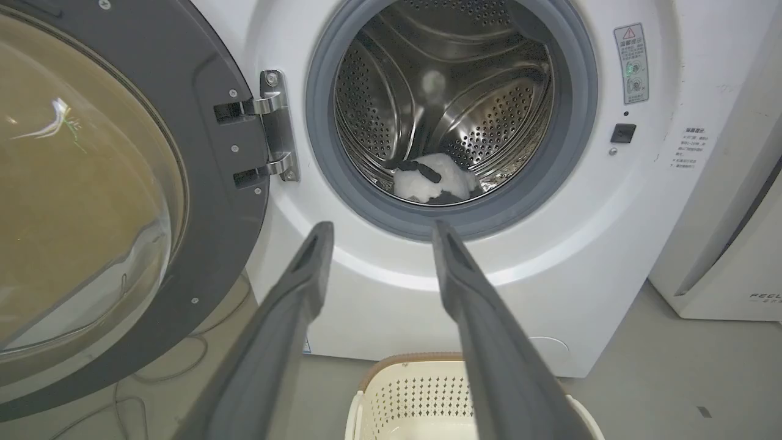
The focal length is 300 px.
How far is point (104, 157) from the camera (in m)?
0.203
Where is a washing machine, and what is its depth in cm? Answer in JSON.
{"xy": [221, 120], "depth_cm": 31.4}
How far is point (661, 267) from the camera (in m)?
0.720
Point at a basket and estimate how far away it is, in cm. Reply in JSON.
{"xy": [411, 405], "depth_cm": 49.5}
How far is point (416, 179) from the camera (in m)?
0.545
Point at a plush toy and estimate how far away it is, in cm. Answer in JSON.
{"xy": [430, 179], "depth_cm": 53.9}
